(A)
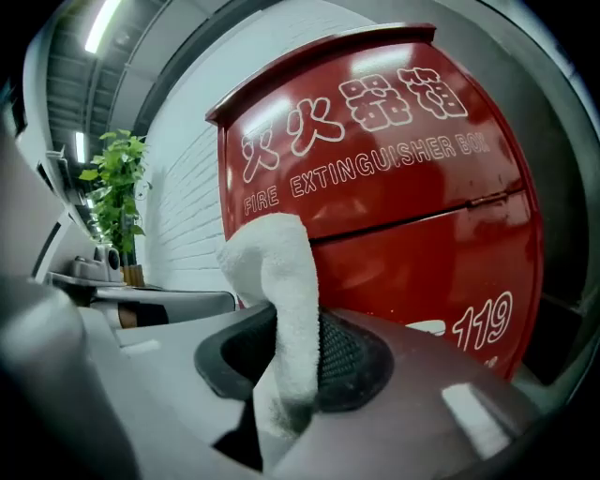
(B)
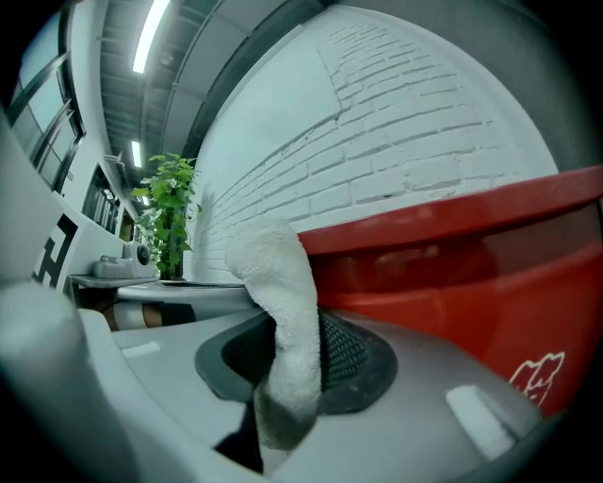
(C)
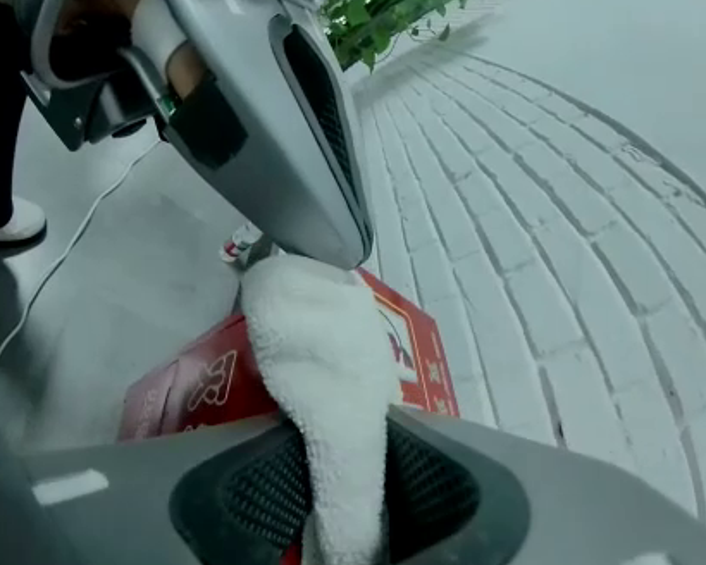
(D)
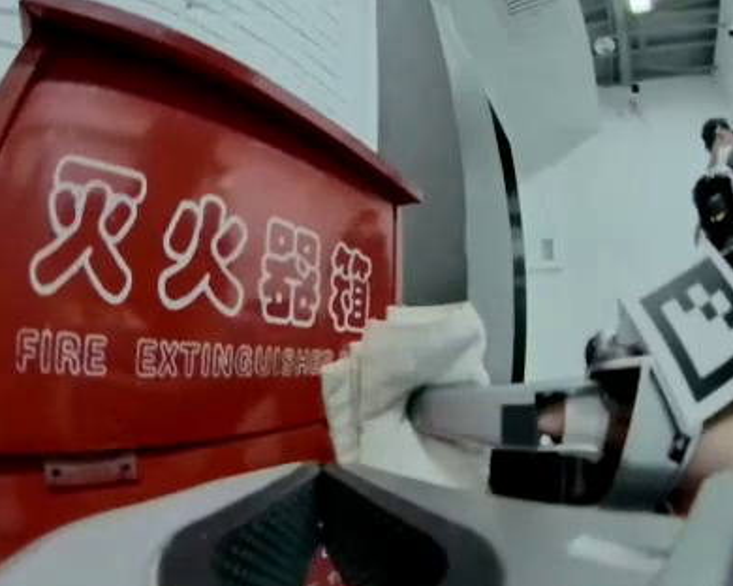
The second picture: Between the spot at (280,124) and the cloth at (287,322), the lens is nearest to the cloth at (287,322).
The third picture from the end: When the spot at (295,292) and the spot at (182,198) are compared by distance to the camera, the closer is the spot at (295,292).
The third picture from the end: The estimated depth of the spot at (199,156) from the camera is 226 cm.
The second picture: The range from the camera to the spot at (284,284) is 8 cm.
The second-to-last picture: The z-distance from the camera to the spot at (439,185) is 50 cm.
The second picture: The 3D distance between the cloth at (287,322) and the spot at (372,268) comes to 6 cm.
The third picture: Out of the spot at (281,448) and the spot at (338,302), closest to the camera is the spot at (281,448).
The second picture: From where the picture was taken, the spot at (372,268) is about 8 cm away.
